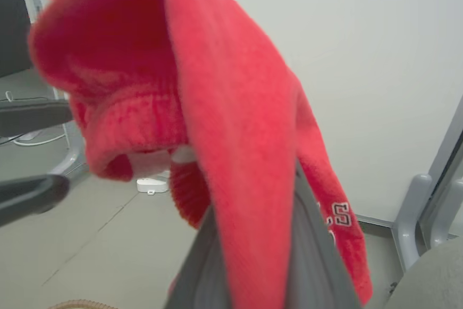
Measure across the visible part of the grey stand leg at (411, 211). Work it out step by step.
Actual size ≈ 21.2 cm
Edges: (401, 265), (418, 174)
Size in pixels = √((418 - 401)² + (265 - 174)²) = 93 px
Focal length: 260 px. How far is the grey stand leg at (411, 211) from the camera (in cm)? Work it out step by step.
Distance from the camera = focal length · actual size / size in pixels = 260 · 21.2 / 93 = 59.3 cm
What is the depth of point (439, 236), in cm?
61.6
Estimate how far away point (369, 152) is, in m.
0.586
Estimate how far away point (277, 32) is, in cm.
51.7
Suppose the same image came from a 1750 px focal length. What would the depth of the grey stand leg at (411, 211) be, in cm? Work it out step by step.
Distance from the camera = focal length · actual size / size in pixels = 1750 · 21.2 / 93 = 398.9 cm
